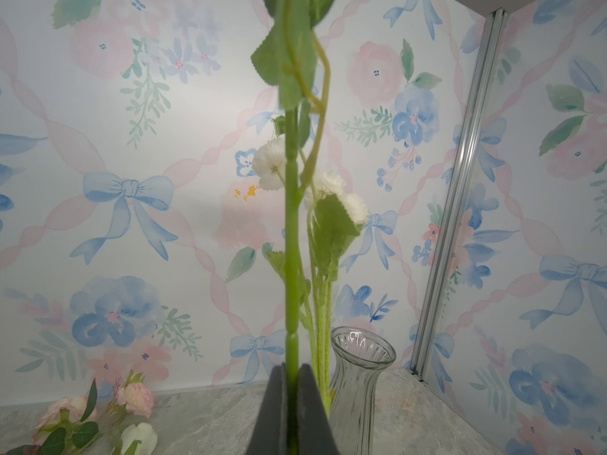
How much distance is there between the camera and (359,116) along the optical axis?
624mm

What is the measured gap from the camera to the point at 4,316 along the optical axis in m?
0.398

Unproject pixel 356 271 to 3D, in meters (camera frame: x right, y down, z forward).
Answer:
(0.137, 0.110, 0.681)

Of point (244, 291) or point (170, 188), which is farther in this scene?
point (244, 291)

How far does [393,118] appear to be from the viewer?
0.661 metres

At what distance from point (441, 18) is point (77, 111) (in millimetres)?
830

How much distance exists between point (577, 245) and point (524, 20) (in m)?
0.524

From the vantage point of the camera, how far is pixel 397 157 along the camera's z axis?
682mm

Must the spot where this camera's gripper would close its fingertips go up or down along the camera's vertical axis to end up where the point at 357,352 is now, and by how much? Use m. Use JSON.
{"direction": "down", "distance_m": 0.125}

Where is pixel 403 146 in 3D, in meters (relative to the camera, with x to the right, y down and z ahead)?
(0.260, -0.196, 0.685)

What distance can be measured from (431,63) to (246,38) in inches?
18.76

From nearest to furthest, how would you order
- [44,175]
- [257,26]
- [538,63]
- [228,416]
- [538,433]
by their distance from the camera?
[44,175] → [228,416] → [257,26] → [538,433] → [538,63]

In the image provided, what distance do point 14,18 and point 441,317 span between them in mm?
1077

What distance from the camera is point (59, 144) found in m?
0.404

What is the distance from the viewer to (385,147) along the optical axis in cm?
66.4

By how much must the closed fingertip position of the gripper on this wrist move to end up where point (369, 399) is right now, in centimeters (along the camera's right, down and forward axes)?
(10.3, 18.5, 28.5)

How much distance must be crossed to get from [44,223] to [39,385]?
0.277m

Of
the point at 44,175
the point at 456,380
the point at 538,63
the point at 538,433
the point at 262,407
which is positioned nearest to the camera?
the point at 262,407

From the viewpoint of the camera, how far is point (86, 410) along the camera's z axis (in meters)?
0.350

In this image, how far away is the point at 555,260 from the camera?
557mm

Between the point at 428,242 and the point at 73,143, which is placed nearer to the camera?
the point at 73,143

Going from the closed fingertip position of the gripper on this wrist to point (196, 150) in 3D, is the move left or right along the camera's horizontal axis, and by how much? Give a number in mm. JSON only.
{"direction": "left", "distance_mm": 206}

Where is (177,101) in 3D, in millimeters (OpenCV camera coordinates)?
(-237, -220, 469)

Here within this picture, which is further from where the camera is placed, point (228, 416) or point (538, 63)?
point (538, 63)

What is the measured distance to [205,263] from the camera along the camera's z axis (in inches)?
20.61

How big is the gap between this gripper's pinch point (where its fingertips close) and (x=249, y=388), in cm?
55.0

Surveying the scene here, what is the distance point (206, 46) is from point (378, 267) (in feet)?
2.035
